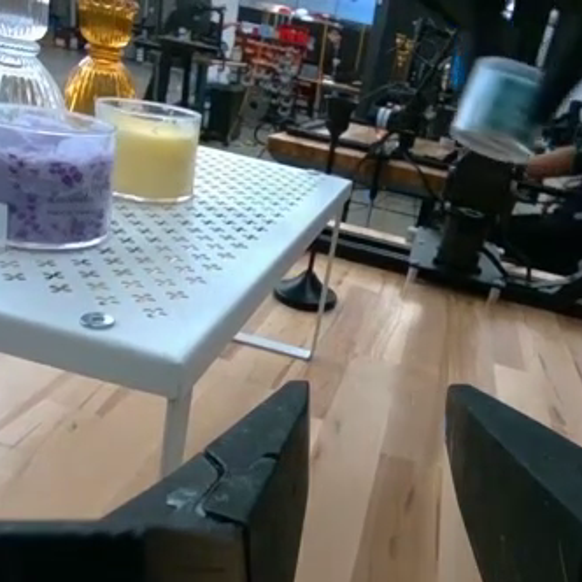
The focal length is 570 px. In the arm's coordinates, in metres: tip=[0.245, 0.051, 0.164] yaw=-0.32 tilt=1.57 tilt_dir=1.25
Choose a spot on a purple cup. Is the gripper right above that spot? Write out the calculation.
Purple cup: pixel (35, 172)
Where the gripper would land: below the image
Error right in the image ≈ -0.124 m
Error up in the image ≈ 0.115 m
Image right, in the arm's axes = (cos(yaw), sin(yaw)) = (cos(-0.32), sin(-0.32)) = (0.949, -0.315)
Image up, in the arm's axes = (-sin(yaw), cos(yaw)) = (0.315, 0.949)
Move = error right × image right + error up × image up = -0.124 × (0.949, -0.315) + 0.115 × (0.315, 0.949) = (-0.081, 0.148) m
New position = tip + move = (0.245, 0.051) + (-0.081, 0.148) = (0.164, 0.199) m
Distance to move = √((-0.081)² + 0.148²) = 0.169 m
Lined up (within 0.02 m)? 0.169 ≥ 0.02, so no
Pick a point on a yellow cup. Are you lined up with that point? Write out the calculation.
Yellow cup: pixel (149, 148)
Where the gripper would land: below the image
Error right in the image ≈ -0.112 m
Error up in the image ≈ 0.207 m
Image right, in the arm's axes = (cos(yaw), sin(yaw)) = (cos(-0.32), sin(-0.32)) = (0.949, -0.315)
Image up, in the arm's axes = (-sin(yaw), cos(yaw)) = (0.315, 0.949)
Move = error right × image right + error up × image up = -0.112 × (0.949, -0.315) + 0.207 × (0.315, 0.949) = (-0.041, 0.232) m
New position = tip + move = (0.245, 0.051) + (-0.041, 0.232) = (0.204, 0.283) m
Distance to move = √((-0.041)² + 0.232²) = 0.236 m
Lined up (within 0.02 m)? 0.236 ≥ 0.02, so no
